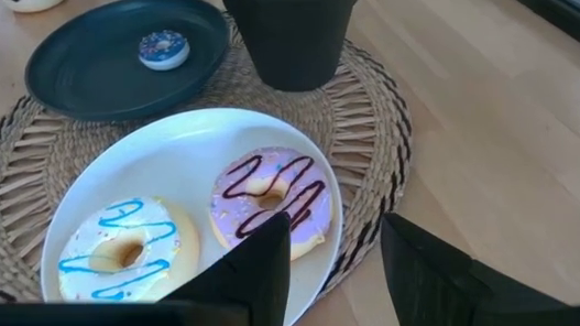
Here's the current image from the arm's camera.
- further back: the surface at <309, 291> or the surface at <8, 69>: the surface at <8, 69>
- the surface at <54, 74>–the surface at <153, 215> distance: 222 millimetres
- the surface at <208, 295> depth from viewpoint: 61 millimetres
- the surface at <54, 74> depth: 356 millimetres
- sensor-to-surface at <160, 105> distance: 314 millimetres
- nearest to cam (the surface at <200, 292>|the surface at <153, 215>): the surface at <200, 292>
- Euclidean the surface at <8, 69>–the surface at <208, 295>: 483 millimetres
